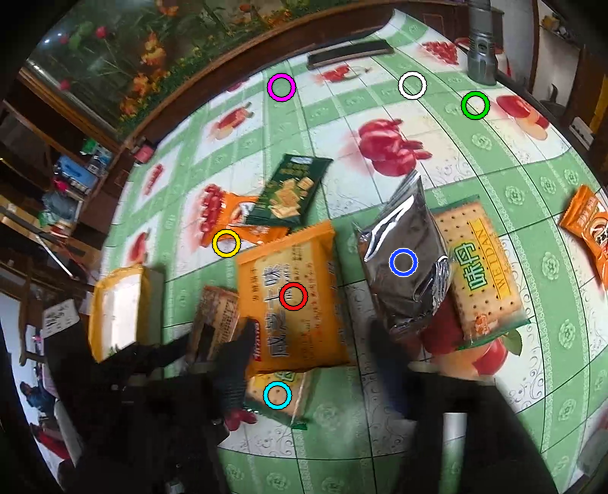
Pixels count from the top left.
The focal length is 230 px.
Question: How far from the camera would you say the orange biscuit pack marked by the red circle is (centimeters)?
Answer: That's 14.3 cm.

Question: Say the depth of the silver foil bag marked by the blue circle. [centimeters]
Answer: 12.8 cm from the camera.

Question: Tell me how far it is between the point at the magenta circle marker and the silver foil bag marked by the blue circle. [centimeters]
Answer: Straight line: 37.2 cm.

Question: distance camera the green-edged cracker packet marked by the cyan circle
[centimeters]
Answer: It's roughly 14.4 cm from the lens.

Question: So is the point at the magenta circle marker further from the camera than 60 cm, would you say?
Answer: no

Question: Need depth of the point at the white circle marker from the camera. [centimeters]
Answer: The camera is 21.8 cm from the point at the white circle marker.

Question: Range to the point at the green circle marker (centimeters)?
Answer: It's roughly 17.5 cm from the lens.

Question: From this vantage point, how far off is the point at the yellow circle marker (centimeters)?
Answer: Looks like 23.2 cm.

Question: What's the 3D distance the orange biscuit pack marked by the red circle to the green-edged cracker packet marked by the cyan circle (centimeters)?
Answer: It's about 7.3 cm.

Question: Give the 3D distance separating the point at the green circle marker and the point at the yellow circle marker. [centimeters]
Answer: I'd say 33.0 cm.

